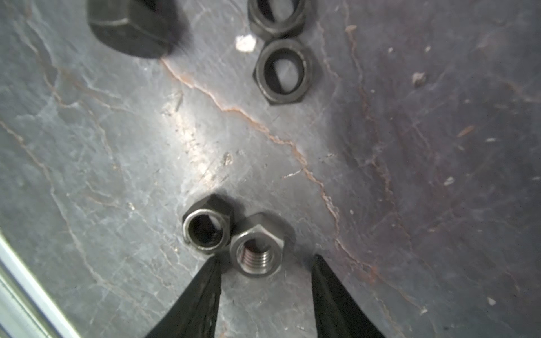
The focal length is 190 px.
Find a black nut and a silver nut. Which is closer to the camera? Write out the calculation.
Black nut: pixel (271, 29), depth ≈ 6.5 cm
Silver nut: pixel (256, 249), depth ≈ 9.4 cm
Comparison: 6.5 < 9.4
Closer to the camera: black nut
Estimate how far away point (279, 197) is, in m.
0.090
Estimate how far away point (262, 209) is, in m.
0.092
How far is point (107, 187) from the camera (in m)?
0.091
